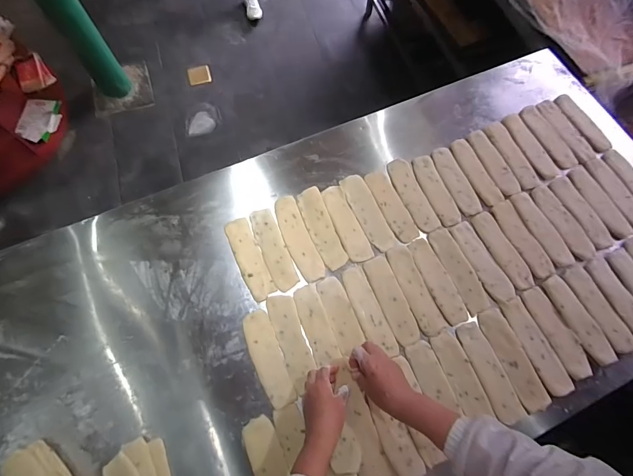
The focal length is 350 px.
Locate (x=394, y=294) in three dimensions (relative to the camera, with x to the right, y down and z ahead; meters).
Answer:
(0.167, 0.120, 0.745)

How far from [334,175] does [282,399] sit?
1.677 ft

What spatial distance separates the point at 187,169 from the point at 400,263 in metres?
1.287

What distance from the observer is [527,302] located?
0.750 meters

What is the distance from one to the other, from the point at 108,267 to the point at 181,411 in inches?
13.26

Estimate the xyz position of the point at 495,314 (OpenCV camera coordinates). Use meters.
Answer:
(0.379, 0.161, 0.738)

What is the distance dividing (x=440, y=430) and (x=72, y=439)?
647 mm

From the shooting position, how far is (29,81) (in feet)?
5.866

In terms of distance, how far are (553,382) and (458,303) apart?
227mm

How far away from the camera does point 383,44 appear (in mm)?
2045

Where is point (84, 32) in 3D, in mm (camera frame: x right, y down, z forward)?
(-1057, -934, 1584)

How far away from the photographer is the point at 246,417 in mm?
663

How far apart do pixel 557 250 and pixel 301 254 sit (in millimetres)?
583

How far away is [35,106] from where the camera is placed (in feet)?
5.600

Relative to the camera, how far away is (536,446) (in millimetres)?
451

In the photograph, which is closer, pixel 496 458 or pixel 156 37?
pixel 496 458

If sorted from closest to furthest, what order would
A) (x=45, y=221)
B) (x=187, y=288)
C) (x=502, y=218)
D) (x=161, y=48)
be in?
(x=187, y=288), (x=502, y=218), (x=45, y=221), (x=161, y=48)

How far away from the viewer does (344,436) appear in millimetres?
631

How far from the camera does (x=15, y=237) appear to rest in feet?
5.436

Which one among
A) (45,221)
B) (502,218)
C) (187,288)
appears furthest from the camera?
(45,221)

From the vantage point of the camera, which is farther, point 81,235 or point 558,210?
point 558,210

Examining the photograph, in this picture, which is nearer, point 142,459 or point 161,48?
point 142,459

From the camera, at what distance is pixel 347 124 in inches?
36.97
